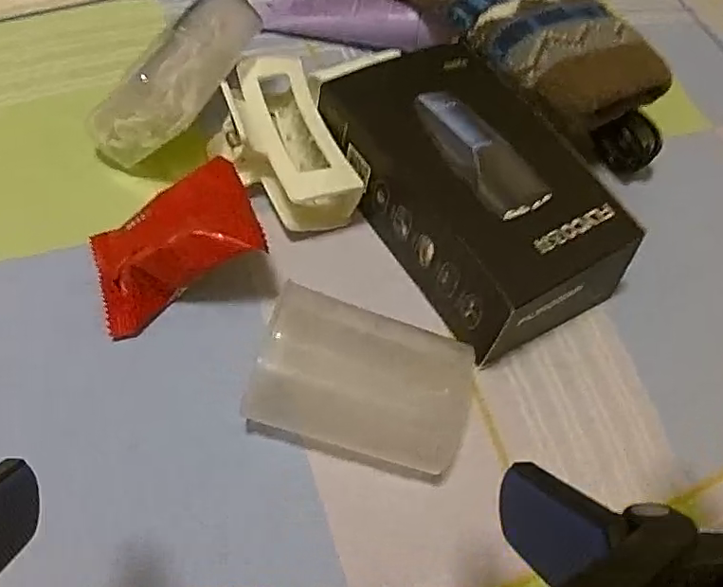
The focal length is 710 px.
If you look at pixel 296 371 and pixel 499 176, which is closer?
pixel 296 371

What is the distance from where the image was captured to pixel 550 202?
26.7cm

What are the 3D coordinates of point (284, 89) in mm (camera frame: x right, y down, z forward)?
(-33, -92, 307)

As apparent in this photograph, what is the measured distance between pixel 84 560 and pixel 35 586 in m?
0.020

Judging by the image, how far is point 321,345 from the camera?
237mm

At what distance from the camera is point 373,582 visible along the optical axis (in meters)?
0.226

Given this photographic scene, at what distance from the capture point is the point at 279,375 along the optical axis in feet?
0.756

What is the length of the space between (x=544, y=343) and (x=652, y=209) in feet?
0.358

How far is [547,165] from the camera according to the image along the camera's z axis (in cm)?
27.9

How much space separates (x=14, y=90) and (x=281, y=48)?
14.1 centimetres

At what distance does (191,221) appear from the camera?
0.247 metres

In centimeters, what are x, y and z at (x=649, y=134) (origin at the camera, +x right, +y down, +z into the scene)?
(14.7, -7.9, 33.0)

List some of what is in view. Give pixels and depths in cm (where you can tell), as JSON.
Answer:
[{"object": "black FLYCO box", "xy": [478, 211], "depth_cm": 25.8}, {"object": "frosted plastic tub", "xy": [360, 391], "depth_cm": 23.5}, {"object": "white clip", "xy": [289, 150], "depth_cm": 28.6}, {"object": "red wrapper", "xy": [171, 249], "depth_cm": 24.5}, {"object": "clear case", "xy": [175, 74]}, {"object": "knitted pouch", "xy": [545, 41], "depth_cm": 30.4}]

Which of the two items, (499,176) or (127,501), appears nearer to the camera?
(127,501)

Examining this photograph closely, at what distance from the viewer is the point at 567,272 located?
0.826 feet

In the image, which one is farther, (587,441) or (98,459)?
(587,441)

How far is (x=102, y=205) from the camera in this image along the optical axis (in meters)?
0.287

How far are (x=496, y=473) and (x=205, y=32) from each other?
8.34 inches
